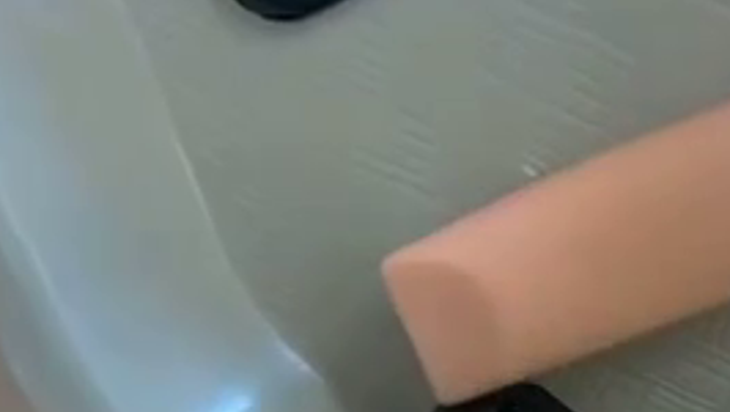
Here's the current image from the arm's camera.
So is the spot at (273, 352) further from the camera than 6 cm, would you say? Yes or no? Yes
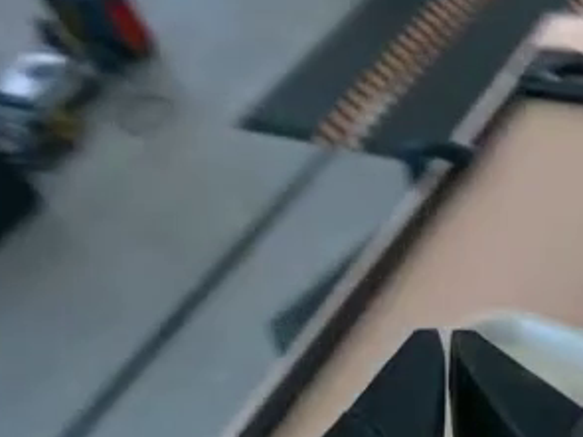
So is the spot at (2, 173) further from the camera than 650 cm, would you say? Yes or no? No
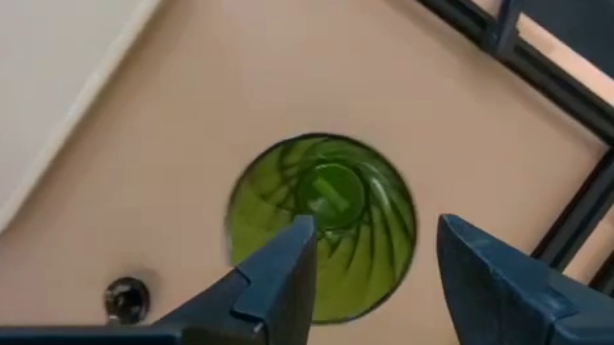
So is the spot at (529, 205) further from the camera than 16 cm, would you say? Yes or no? Yes
